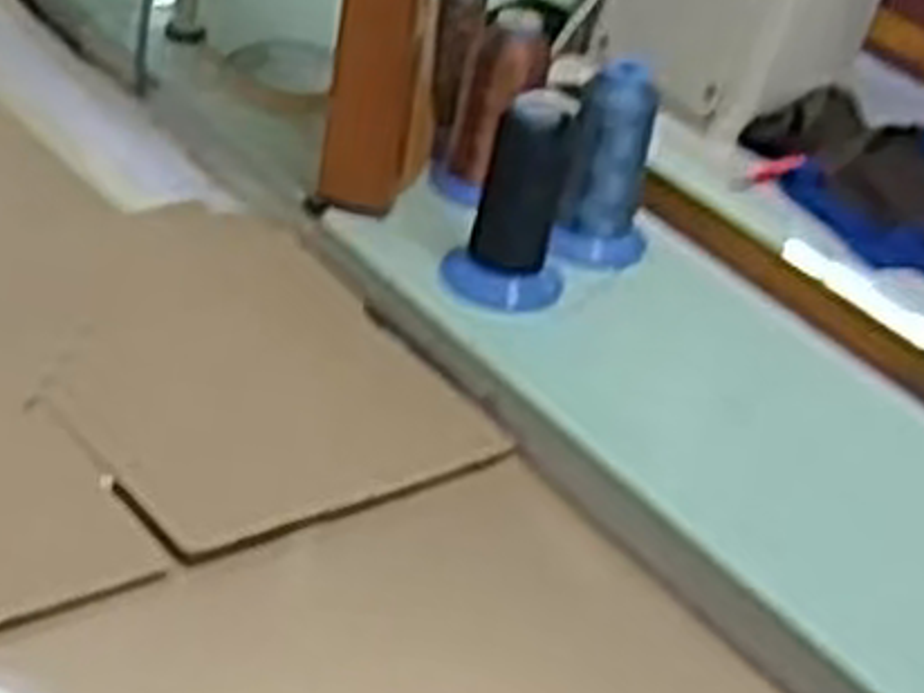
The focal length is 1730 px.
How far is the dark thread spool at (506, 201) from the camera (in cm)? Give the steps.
Edges: (531, 89), (513, 313)
Physical size ≈ 12.7 cm
Size in pixels = √((531 − 513)² + (313 − 89)²) = 225 px
Distance = focal length × physical size / size in pixels = 1730 × 12.7 / 225 = 97.6 cm
